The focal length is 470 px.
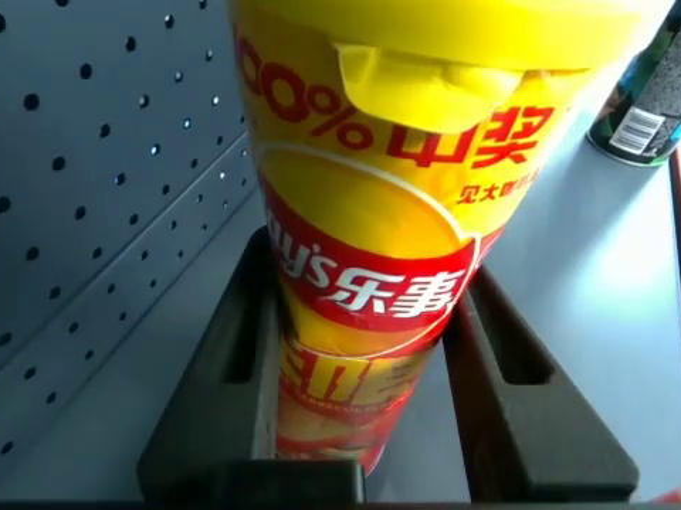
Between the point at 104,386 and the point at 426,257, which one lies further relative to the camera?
the point at 104,386

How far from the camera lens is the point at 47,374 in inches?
8.50

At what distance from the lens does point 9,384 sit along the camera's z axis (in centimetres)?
19.8

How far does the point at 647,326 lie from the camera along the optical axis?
0.276 meters

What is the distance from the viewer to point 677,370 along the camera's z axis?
25.6cm

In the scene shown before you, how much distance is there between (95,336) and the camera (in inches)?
9.35

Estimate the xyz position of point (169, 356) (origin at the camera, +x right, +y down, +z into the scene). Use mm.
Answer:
(-92, 55, 243)

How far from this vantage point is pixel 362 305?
83mm

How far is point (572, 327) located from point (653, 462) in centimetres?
7.6

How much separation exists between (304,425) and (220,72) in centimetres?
21.6

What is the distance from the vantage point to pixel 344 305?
8.4cm

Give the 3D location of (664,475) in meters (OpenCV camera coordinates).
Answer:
(0.150, 0.102, 0.218)

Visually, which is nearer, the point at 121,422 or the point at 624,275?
the point at 121,422

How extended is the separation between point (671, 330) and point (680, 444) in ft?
0.236

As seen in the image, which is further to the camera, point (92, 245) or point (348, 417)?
point (92, 245)

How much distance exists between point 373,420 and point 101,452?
6.12 inches

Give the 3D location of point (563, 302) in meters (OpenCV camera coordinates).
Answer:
(0.135, 0.029, 0.285)

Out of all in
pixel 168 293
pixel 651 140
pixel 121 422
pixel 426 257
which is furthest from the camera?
pixel 651 140

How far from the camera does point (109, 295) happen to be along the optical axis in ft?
0.788

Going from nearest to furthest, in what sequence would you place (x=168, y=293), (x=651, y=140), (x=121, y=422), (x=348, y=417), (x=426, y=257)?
(x=426, y=257)
(x=348, y=417)
(x=121, y=422)
(x=168, y=293)
(x=651, y=140)

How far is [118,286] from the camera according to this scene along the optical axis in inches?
9.62

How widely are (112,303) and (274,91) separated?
222 mm

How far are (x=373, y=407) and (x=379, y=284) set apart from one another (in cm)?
5.0
